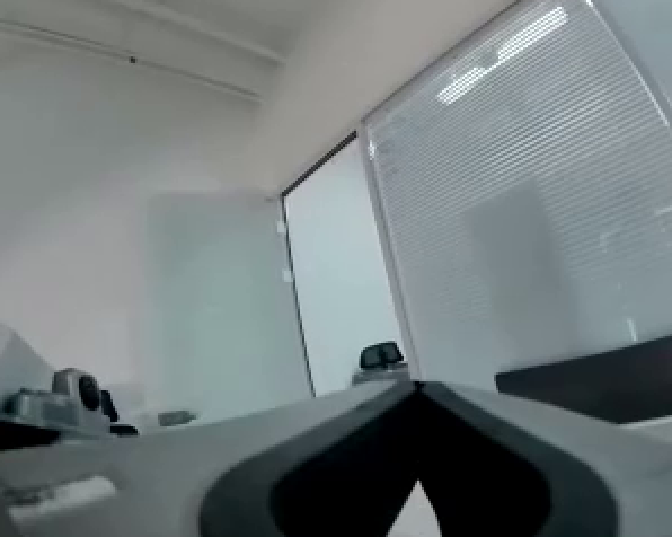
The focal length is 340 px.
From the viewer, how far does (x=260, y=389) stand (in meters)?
1.900

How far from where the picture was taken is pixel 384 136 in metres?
1.504

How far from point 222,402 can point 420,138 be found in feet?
5.367

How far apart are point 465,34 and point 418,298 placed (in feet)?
3.662

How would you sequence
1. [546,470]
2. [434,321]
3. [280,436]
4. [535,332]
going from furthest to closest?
[434,321] → [535,332] → [280,436] → [546,470]

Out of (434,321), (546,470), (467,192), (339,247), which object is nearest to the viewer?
(546,470)

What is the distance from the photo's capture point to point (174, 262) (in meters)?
1.883

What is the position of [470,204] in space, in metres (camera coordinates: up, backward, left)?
(0.231, -1.165, -0.487)

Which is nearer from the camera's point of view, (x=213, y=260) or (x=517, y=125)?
(x=517, y=125)

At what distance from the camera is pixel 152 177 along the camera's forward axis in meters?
1.921

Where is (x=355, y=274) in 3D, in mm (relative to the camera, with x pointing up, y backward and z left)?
(-32, -1870, -101)

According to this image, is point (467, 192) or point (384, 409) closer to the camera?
point (384, 409)

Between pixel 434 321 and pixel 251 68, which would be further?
pixel 251 68

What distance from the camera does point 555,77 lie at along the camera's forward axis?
856 millimetres

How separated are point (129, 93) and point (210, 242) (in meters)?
1.112

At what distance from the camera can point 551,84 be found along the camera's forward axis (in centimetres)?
87.4

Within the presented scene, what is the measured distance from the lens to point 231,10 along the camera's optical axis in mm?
1922

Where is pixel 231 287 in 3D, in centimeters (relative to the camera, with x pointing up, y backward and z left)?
(-11.3, -197.9, 59.1)

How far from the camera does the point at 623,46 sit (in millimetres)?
660

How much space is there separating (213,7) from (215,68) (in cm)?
41.7

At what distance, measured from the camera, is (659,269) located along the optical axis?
66.7 centimetres

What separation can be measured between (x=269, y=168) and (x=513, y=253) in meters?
1.782

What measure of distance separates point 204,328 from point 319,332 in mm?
643
